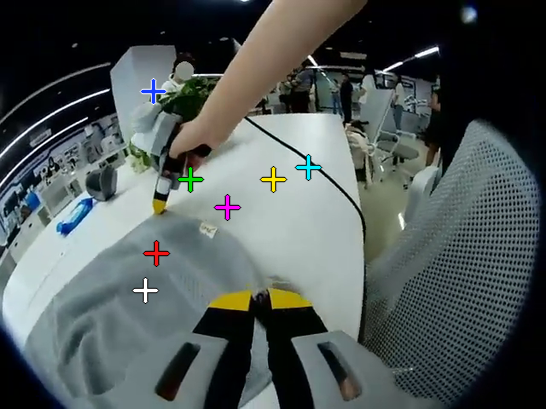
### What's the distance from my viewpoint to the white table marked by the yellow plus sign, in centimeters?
Approximately 36.7 centimetres

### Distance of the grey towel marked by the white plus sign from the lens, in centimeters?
Approximately 15.9 centimetres

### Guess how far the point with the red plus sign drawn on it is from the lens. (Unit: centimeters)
Approximately 21.1 centimetres

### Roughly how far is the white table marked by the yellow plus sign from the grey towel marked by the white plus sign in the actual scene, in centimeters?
Approximately 30.1 centimetres

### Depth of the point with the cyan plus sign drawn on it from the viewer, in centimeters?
Approximately 40.8 centimetres

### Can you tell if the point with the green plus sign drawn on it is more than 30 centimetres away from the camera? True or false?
True

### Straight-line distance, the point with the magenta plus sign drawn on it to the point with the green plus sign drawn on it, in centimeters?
Approximately 19.0 centimetres

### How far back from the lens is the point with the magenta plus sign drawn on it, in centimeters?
Approximately 30.1 centimetres

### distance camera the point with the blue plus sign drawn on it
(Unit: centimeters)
Approximately 227.3 centimetres

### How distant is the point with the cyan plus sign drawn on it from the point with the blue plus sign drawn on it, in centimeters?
Approximately 349.4 centimetres

